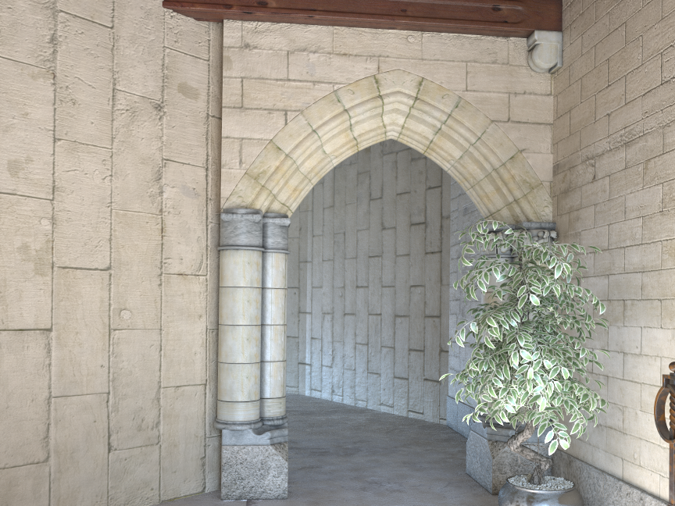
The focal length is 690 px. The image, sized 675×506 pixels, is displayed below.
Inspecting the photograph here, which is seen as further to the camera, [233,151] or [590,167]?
[233,151]

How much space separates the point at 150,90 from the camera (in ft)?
13.5

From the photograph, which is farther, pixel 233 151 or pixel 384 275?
pixel 384 275

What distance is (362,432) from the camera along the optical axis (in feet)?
21.1

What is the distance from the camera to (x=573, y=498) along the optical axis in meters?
3.19

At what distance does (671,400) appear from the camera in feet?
8.36

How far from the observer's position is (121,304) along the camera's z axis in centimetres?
391

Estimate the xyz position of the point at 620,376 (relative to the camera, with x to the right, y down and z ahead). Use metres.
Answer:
(1.47, 0.64, 3.54)

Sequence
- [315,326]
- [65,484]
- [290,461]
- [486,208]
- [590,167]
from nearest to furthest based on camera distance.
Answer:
[65,484]
[590,167]
[486,208]
[290,461]
[315,326]

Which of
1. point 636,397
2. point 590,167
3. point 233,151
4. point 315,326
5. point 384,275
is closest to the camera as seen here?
point 636,397

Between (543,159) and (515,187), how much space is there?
0.27 metres

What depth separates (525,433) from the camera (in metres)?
3.25

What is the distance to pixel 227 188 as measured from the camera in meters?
4.30

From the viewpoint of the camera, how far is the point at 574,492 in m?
3.24

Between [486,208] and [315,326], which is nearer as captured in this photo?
[486,208]

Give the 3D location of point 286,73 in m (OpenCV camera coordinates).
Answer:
(-0.32, -1.11, 4.39)

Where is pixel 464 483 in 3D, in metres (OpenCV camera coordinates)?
(0.85, 1.55, 4.54)

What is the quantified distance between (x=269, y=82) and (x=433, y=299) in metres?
3.48

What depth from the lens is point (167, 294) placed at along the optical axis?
4.13 metres

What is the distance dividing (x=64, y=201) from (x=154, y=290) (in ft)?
2.35

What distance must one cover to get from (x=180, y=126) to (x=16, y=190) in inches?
43.1

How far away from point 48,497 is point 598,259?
3.21 m

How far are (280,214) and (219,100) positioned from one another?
2.70 feet
